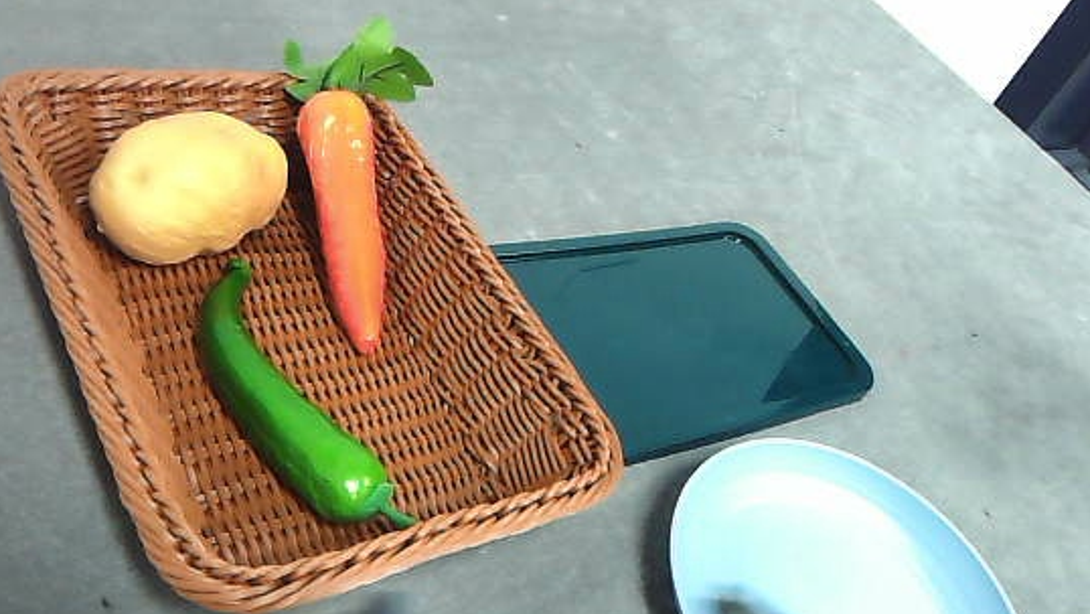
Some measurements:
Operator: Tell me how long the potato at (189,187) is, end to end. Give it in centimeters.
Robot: 9.2cm
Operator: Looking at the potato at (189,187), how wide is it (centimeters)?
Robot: 6.5cm
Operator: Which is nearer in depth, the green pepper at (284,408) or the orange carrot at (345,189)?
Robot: the green pepper
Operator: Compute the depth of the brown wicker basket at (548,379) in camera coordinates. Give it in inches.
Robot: 16.5in
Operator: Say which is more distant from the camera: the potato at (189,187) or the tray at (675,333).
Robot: the tray
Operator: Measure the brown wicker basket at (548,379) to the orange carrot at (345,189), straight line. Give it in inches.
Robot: 5.9in
